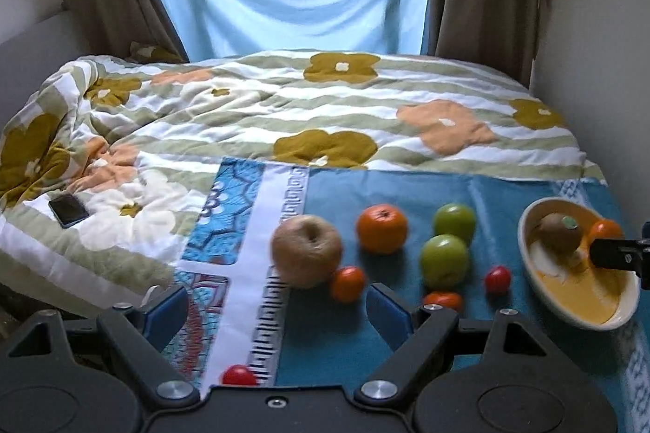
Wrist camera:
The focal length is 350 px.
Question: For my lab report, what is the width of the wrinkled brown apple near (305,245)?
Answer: about 0.066 m

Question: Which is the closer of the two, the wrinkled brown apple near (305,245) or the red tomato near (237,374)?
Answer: the red tomato

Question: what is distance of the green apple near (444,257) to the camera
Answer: about 0.304 m

